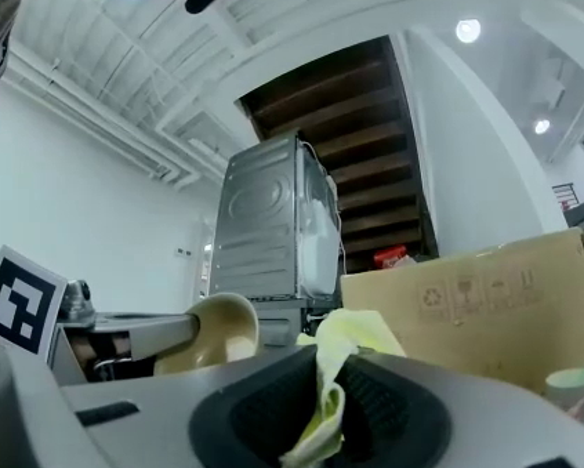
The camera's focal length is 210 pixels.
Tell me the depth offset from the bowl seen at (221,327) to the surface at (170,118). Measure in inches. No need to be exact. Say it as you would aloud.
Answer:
Fifty-three inches
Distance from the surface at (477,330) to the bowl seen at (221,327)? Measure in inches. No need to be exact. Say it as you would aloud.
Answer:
Fifteen inches
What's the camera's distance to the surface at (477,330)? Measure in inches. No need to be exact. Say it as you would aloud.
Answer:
Ten inches
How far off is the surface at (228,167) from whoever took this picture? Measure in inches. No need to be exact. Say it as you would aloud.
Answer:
Forty-six inches
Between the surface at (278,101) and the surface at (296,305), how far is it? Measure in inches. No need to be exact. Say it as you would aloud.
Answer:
Sixty-two inches
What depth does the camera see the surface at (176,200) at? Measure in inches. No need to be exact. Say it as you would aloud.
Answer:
Ninety-four inches
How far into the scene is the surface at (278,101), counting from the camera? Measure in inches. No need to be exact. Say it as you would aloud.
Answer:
Sixty-one inches
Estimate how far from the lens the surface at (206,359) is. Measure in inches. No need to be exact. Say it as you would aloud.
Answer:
Eight inches
